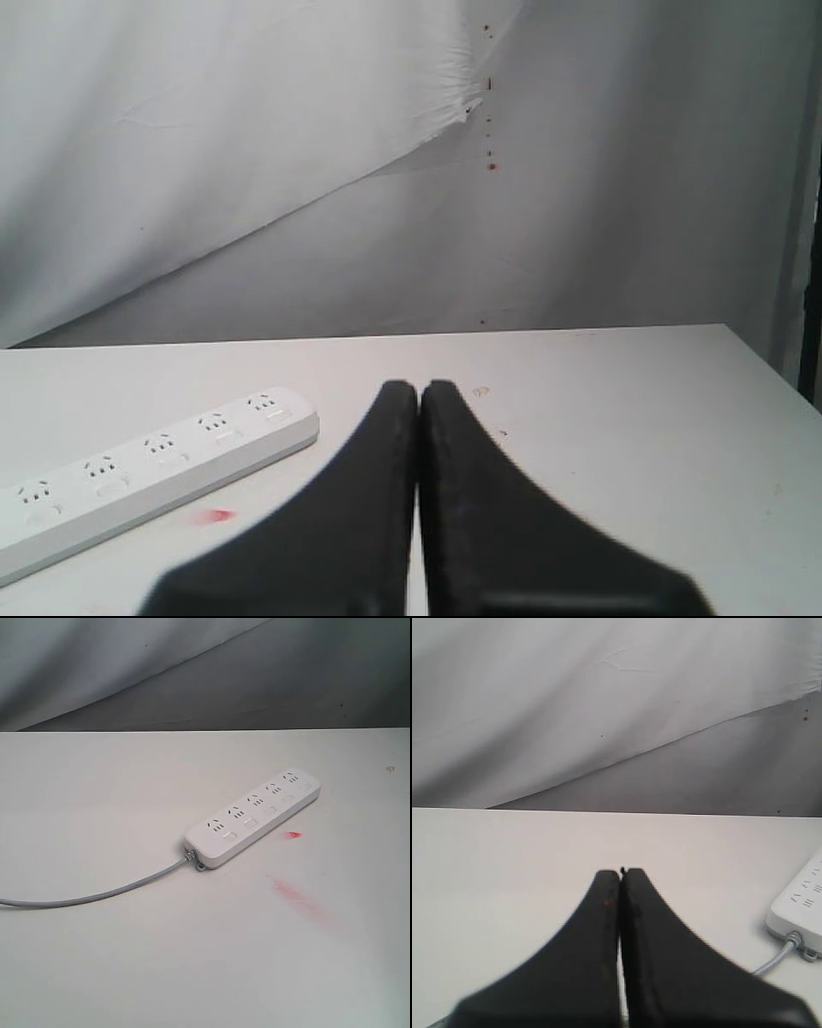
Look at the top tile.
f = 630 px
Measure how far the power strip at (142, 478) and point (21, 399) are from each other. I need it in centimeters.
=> 26.7 cm
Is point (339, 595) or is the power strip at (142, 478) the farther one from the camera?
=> The power strip at (142, 478)
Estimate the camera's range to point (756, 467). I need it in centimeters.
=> 46.8 cm
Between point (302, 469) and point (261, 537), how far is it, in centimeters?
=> 44.9 cm
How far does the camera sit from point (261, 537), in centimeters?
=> 6.5 cm
